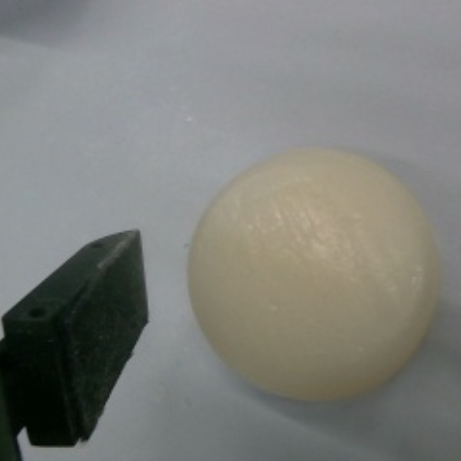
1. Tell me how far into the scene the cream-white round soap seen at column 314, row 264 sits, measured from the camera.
10.0 cm
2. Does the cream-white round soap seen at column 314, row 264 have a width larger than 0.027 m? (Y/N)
Y
